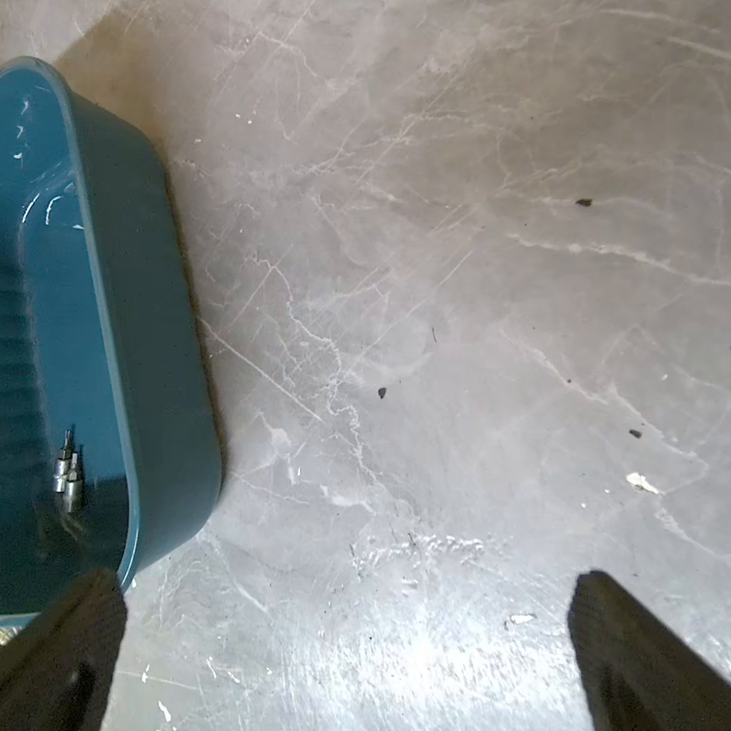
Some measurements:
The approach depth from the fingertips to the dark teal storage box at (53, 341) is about 21 cm.
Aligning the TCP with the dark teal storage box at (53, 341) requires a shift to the left.
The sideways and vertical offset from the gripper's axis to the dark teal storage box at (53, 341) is 19 cm to the left and 6 cm down.
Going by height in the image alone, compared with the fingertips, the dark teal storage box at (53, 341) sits higher.
